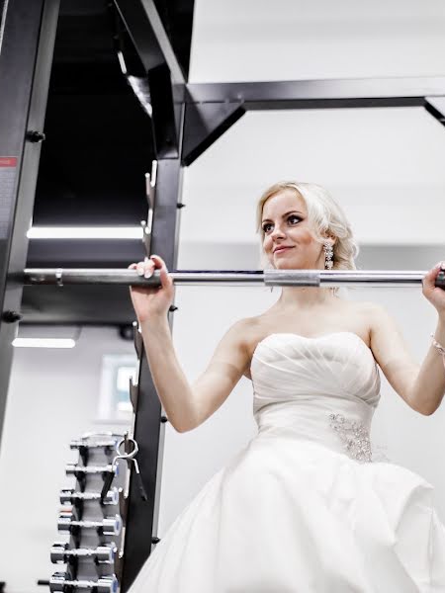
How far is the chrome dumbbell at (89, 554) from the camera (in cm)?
306.8
